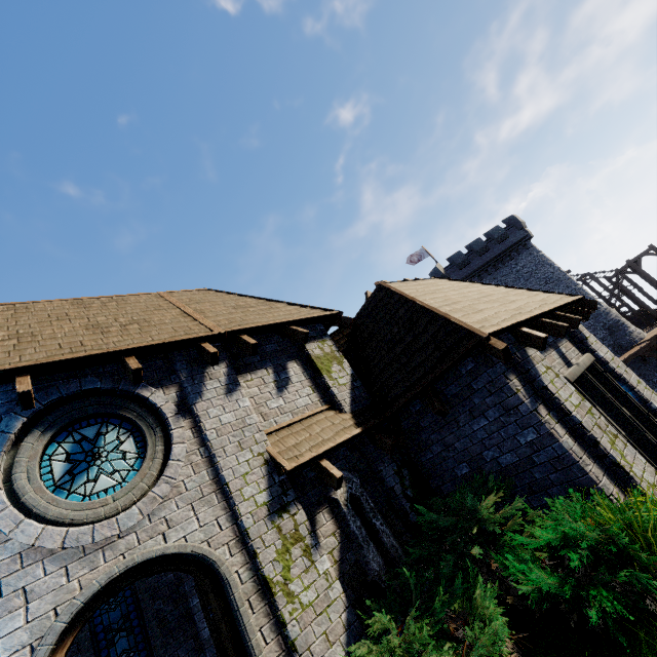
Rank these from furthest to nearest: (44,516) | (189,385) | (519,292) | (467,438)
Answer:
(519,292) > (467,438) > (189,385) > (44,516)

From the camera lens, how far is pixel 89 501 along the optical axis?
4.56m

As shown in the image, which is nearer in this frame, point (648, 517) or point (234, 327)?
point (648, 517)

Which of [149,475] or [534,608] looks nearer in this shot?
[534,608]

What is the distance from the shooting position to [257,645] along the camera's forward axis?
4.18 metres

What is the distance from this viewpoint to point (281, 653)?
4340 millimetres

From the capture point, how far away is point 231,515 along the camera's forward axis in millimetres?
5102

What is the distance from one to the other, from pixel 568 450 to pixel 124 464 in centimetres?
700

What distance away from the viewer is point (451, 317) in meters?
6.15

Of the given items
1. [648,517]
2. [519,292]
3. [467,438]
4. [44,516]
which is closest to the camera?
[648,517]

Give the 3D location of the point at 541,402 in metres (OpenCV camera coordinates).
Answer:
(3.74, 1.31, 5.77)

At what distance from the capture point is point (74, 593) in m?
3.86

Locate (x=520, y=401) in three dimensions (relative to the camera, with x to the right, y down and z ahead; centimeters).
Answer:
(330, 126, 564)

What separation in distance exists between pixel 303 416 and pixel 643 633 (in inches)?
209

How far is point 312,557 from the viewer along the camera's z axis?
16.8 ft

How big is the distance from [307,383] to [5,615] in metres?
5.37

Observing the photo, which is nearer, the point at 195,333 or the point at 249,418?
the point at 249,418

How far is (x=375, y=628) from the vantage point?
4.22m

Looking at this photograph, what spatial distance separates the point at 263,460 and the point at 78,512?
2.60m

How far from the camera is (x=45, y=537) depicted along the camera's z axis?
4.02 meters

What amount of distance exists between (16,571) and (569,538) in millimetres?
6544

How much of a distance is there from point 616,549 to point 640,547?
1.30ft

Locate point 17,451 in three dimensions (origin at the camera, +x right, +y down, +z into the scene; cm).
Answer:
(-431, 170, 456)
